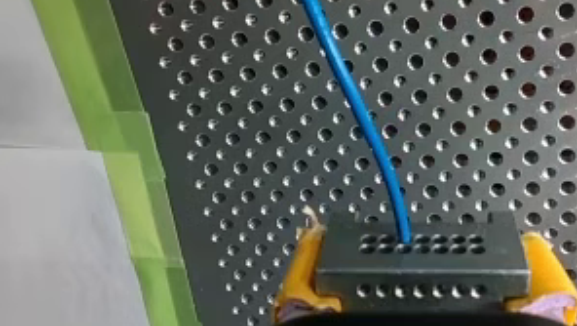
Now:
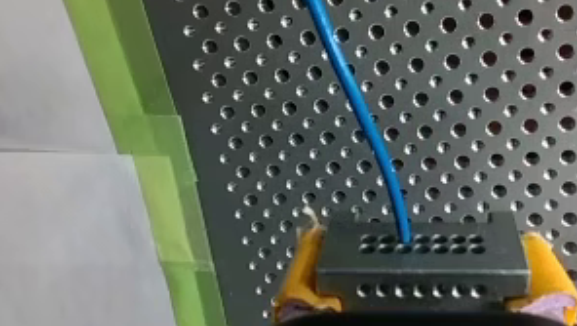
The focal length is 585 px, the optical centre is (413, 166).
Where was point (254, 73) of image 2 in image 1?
[220, 71]
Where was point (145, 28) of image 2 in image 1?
[111, 25]
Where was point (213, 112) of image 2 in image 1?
[181, 109]
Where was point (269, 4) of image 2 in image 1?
[234, 2]
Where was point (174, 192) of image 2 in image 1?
[143, 188]
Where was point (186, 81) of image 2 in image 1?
[152, 78]
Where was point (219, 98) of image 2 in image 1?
[185, 96]
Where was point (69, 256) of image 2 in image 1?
[41, 251]
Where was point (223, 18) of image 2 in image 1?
[188, 16]
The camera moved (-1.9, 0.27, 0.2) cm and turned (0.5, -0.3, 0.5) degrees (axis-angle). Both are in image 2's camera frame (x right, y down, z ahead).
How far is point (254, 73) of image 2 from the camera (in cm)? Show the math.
Match in image 1: (220, 71)
Lens distortion: small
Without the rotation = (220, 71) rotated by (-0.5, 0.3, -0.5) degrees = (223, 78)
Shift in x = 223 - 254 = -31 px
Pixels from centre = 223 - 413 = -190 px
Depth = (focal length × move right - pixels from centre × move ahead) / shift = (585 × (-1.9) - (-190) × 0.2) / (-31) = (-1111.5 - (-38)) / (-31) = -1073.5 / (-31) = 34.6 cm
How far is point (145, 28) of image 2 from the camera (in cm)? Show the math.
Match in image 1: (111, 25)
Lens distortion: small
Without the rotation = (111, 25) rotated by (-0.5, 0.3, -0.5) degrees = (114, 33)
Shift in x = 114 - 145 = -31 px
Pixels from centre = 114 - 413 = -299 px
Depth = (focal length × move right - pixels from centre × move ahead) / shift = (585 × (-1.9) - (-299) × 0.2) / (-31) = (-1111.5 - (-59.8)) / (-31) = -1051.7 / (-31) = 33.9 cm
